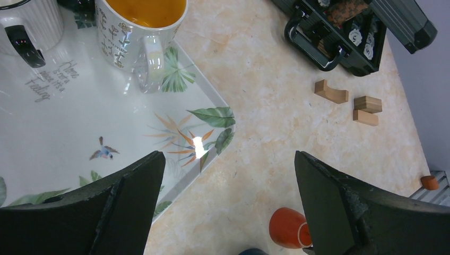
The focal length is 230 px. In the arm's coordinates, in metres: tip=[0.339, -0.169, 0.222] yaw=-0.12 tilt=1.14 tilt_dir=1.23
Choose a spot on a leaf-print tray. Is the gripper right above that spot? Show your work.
Leaf-print tray: at (63, 143)
Going straight down, the gripper lands at: (167, 168)
Offset right in the picture ~ -0.127 m
Offset up in the picture ~ 0.027 m
Picture right, in the arm's axes = (cos(yaw), sin(yaw)) = (cos(-0.12), sin(-0.12)) = (0.993, -0.120)
Picture up, in the arm's axes = (-sin(yaw), cos(yaw)) = (0.120, 0.993)
Move = offset right * picture right + offset up * picture up = -0.127 * (0.993, -0.120) + 0.027 * (0.120, 0.993) = (-0.123, 0.042) m
New position = tip + move = (0.339, -0.169) + (-0.123, 0.042) = (0.216, -0.127) m
Distance to move = sqrt((-0.123)**2 + 0.042**2) = 0.130 m
Lined up (within 0.02 m)? 0.130 >= 0.02, so no
